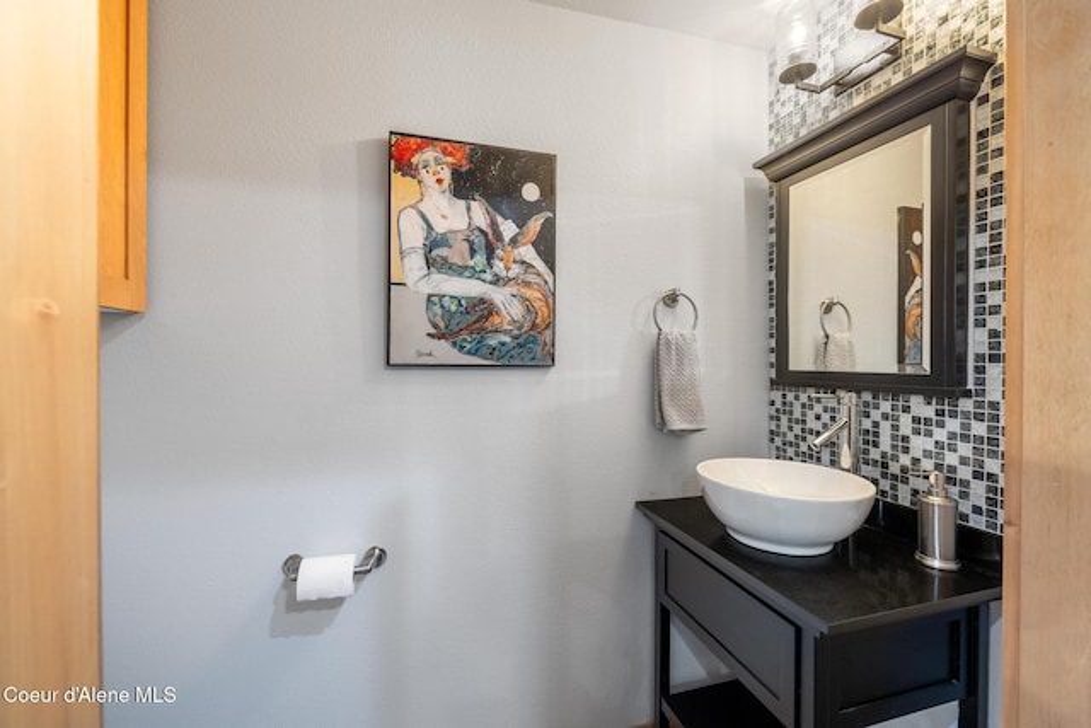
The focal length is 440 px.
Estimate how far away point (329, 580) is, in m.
1.121
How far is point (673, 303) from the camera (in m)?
1.442
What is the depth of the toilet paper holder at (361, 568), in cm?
117.5
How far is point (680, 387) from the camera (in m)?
1.389
